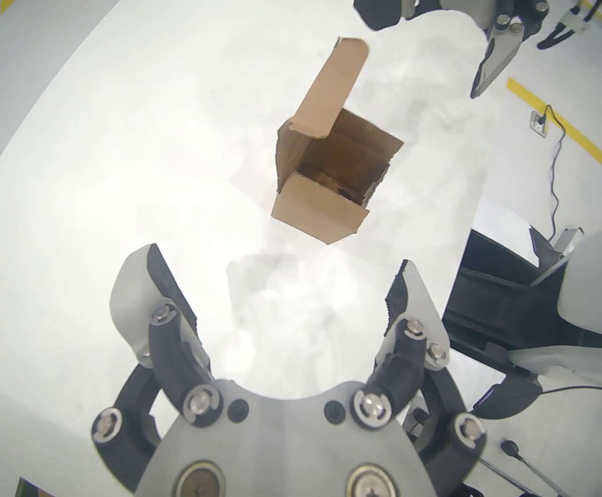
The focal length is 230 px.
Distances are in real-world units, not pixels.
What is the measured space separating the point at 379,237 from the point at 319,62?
0.851 feet

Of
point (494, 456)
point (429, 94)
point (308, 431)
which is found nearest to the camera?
point (308, 431)

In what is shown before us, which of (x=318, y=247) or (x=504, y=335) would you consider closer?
(x=318, y=247)

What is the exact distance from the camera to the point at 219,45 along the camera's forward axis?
287mm

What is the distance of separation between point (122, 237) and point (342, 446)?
0.28 m

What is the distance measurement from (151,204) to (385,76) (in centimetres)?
37.0

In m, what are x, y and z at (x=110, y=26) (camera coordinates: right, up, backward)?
(-0.240, 0.305, -0.267)

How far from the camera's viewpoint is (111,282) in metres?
0.24

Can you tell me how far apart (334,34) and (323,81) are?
30.2cm

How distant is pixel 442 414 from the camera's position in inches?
2.64

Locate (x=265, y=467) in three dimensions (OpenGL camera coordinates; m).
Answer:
(-0.005, -0.048, -0.048)

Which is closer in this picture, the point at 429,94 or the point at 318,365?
the point at 318,365

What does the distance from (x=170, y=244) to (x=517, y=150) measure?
62.45 inches

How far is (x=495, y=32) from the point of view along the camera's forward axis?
0.13 m

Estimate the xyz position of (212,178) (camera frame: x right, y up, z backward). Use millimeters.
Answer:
(-90, 88, -267)

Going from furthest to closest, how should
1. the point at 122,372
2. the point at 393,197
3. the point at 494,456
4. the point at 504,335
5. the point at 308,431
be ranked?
the point at 494,456, the point at 504,335, the point at 393,197, the point at 122,372, the point at 308,431

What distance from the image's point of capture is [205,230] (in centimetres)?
26.0

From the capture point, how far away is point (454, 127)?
0.33 metres

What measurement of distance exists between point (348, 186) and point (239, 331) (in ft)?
0.70

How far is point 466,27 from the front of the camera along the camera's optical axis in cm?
35.1

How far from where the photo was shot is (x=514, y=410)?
1.837ft

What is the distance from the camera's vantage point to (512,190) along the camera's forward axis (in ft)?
3.32

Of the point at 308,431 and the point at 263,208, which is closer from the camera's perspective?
the point at 308,431
